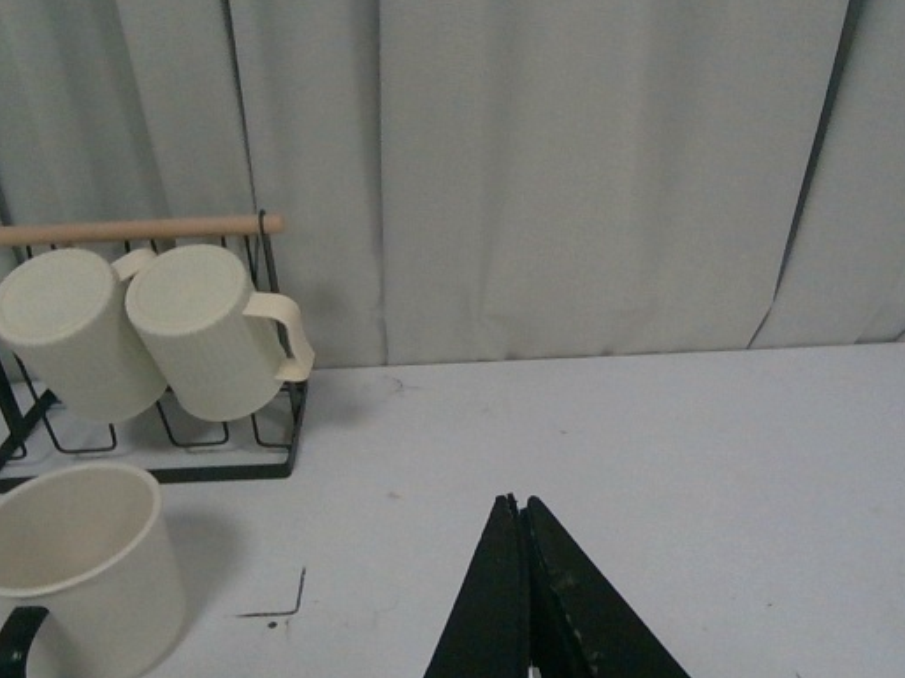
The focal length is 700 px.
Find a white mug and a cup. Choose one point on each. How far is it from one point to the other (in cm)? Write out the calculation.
White mug: at (58, 317), depth ≈ 41.4 cm
Cup: at (74, 554), depth ≈ 40.5 cm
Gap across the image ≈ 13.9 cm
Depth gap = 41.4 - 40.5 = 0.9 cm
Straight-line distance = √(gap across the image² + depth gap²) = √(13.9² + 0.9²) = 13.9 cm
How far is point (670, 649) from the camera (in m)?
0.384
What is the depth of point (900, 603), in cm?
40.8
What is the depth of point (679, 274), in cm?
59.8
